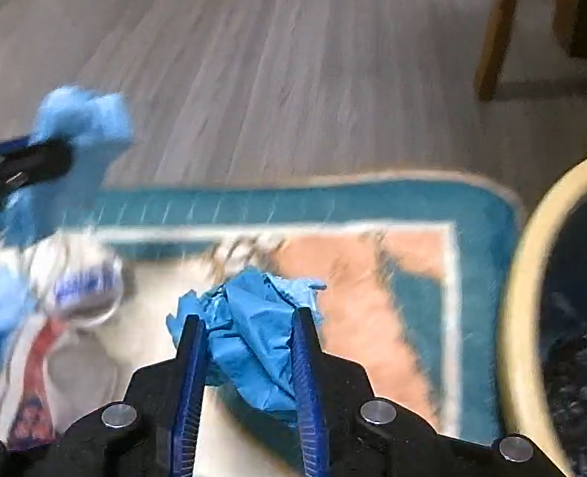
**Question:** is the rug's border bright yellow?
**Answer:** no, it's teal

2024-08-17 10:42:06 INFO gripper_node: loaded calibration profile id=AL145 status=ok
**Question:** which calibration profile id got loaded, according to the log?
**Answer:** AL145

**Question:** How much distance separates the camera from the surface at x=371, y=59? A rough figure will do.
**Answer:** Approx. 74 centimeters

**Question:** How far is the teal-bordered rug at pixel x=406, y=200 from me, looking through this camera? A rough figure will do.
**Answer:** Approx. 28 centimeters

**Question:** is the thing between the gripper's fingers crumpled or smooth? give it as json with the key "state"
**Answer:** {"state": "crumpled"}

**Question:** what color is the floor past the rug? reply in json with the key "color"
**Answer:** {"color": "gray"}

